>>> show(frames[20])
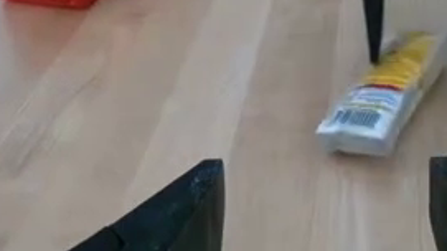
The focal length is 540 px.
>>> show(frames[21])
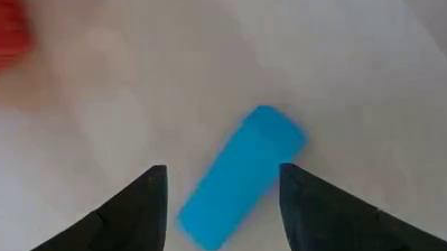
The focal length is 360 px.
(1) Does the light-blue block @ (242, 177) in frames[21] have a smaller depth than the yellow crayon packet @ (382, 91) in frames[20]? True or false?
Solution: True
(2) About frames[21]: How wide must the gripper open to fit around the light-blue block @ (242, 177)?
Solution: About 2.1 cm
